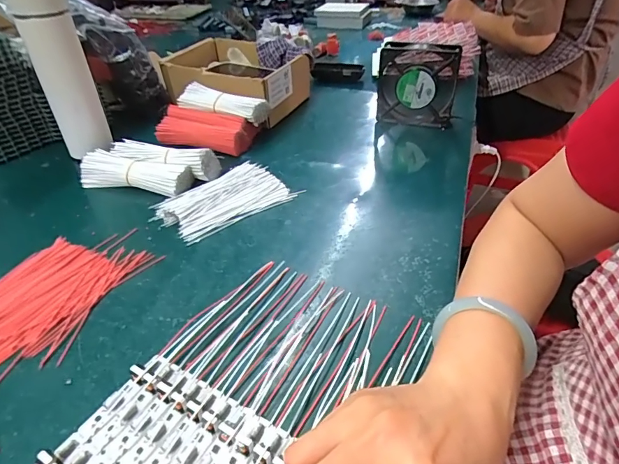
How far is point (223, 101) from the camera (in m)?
0.651
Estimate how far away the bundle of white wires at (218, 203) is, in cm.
52.3
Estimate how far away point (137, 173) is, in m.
0.549
